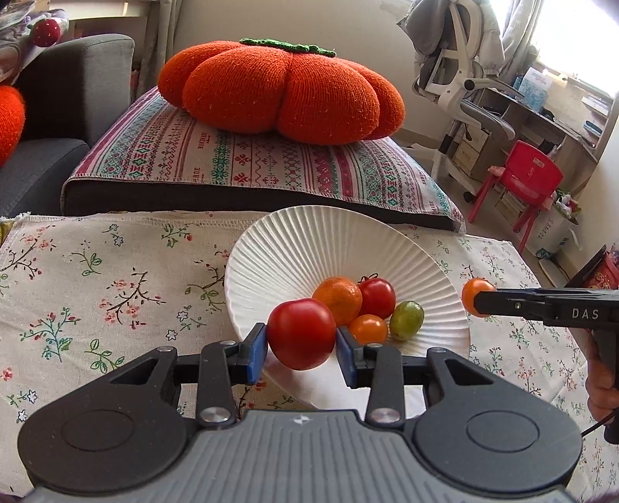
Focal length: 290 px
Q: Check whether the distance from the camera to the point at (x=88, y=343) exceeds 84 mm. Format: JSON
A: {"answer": true}
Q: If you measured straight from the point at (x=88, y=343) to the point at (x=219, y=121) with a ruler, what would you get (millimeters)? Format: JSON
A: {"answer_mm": 262}
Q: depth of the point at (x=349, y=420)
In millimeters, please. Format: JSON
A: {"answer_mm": 57}
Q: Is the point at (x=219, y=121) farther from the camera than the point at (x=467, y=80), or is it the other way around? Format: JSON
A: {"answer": "point at (x=467, y=80)"}
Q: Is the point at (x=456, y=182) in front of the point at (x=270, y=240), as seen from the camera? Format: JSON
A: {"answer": false}
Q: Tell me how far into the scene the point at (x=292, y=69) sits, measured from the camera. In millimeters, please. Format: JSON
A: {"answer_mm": 278}
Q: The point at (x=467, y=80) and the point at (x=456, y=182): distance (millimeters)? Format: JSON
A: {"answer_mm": 789}
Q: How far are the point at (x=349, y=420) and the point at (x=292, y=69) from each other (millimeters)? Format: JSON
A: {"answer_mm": 341}
